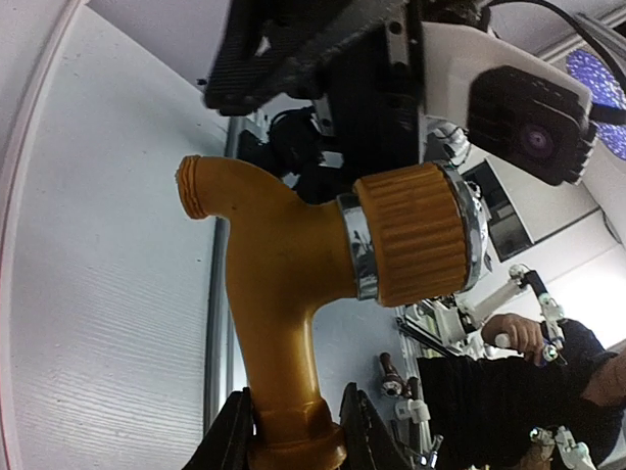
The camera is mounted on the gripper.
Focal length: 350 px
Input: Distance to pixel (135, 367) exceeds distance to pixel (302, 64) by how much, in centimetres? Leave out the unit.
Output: 20
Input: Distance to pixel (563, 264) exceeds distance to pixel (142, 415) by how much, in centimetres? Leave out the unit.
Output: 380
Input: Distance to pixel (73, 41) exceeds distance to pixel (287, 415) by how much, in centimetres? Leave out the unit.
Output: 28
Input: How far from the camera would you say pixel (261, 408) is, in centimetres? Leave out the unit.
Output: 8
